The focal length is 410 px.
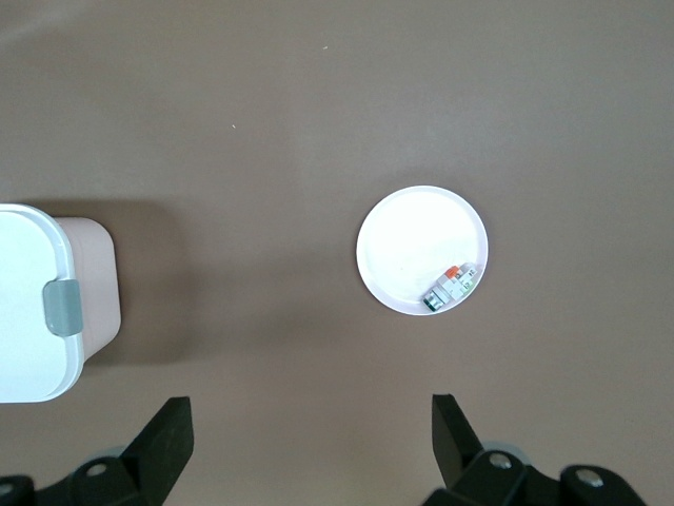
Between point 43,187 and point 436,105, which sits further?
point 43,187

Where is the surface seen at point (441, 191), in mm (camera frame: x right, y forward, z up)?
(143, 570, 89)

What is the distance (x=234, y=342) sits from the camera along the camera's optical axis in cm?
62.5

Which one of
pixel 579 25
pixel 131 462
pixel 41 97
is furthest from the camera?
pixel 41 97

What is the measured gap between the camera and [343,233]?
0.59 metres

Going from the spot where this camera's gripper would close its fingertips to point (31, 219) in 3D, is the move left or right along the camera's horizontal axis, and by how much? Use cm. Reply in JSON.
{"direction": "left", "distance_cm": 33.5}

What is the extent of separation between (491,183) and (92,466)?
0.57 meters

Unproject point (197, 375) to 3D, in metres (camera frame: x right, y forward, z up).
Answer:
(-0.222, 0.636, -0.190)

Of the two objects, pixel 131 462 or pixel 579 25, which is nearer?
pixel 131 462

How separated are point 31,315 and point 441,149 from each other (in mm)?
555

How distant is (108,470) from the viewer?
4.06 inches

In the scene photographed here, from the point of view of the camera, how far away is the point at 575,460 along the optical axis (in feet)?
2.06

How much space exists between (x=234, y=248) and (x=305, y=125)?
8.08 inches

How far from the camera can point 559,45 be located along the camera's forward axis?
54.3 cm

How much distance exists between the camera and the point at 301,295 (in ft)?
2.00

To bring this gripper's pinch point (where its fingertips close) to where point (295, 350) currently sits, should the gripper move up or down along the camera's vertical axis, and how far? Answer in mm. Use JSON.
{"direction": "down", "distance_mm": 87}

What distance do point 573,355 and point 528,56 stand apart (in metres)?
0.43

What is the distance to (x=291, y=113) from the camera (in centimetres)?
57.2

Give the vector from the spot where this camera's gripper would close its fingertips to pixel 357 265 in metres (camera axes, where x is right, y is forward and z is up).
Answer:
(0.037, 0.436, 0.044)

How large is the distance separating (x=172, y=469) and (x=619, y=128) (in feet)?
2.16

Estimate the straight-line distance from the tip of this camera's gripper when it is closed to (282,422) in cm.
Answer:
52.5

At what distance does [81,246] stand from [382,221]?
15.69 inches

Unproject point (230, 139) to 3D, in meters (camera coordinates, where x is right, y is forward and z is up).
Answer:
(-0.156, 0.581, 0.164)

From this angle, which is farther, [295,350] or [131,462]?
[295,350]

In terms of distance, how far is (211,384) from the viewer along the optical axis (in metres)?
0.64

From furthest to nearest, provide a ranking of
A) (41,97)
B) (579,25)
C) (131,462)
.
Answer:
(41,97)
(579,25)
(131,462)

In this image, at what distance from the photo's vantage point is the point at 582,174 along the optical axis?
1.857 ft
